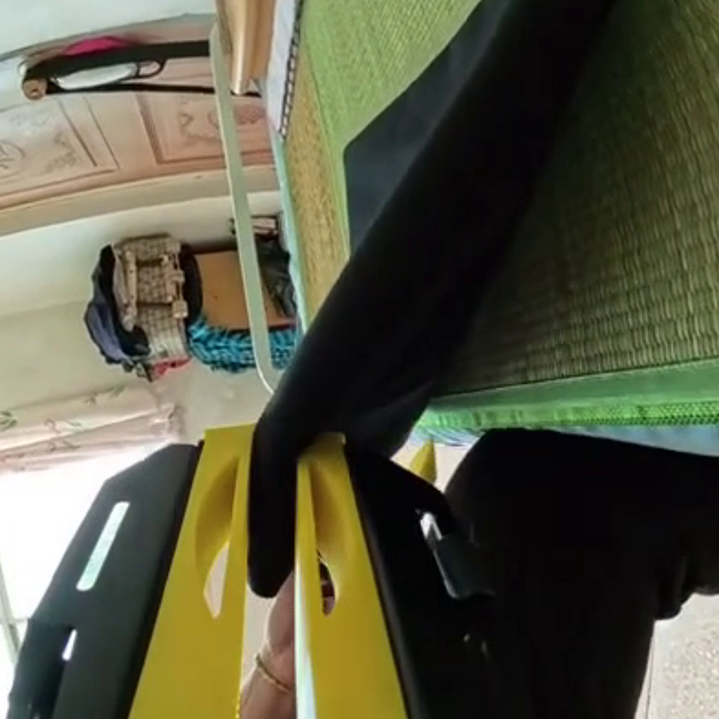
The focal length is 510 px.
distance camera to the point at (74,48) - 4.0ft
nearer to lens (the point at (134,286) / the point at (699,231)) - The point at (699,231)
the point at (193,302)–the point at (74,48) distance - 4.9ft
